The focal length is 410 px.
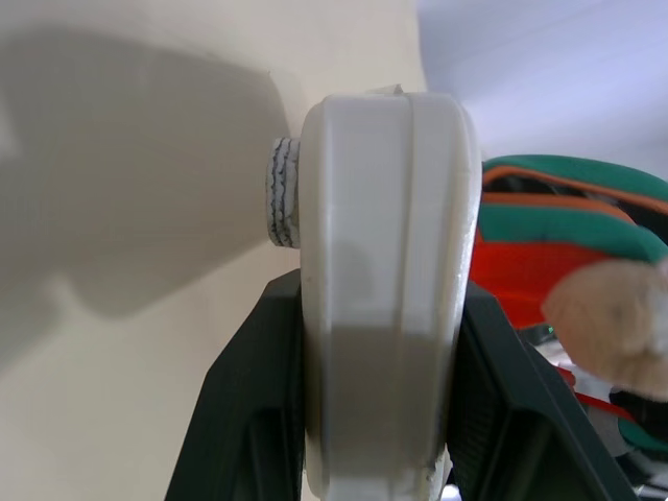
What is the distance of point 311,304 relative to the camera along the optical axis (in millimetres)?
66

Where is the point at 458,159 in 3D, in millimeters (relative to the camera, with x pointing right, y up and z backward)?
(19, 15, -64)

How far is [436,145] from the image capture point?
64 millimetres

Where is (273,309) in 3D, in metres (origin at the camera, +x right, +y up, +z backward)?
(-0.010, -0.010, -0.072)

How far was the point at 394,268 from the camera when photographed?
6.4cm

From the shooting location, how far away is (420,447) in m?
0.072

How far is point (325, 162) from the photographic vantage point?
0.212ft

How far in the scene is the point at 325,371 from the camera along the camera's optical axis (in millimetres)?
68

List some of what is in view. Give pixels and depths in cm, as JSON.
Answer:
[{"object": "box", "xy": [381, 262], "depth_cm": 6.4}]

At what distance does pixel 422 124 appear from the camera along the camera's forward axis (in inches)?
2.57

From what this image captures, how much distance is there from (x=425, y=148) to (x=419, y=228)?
0.50 inches

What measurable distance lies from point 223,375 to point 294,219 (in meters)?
0.029

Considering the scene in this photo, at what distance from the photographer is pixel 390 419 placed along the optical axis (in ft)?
0.230
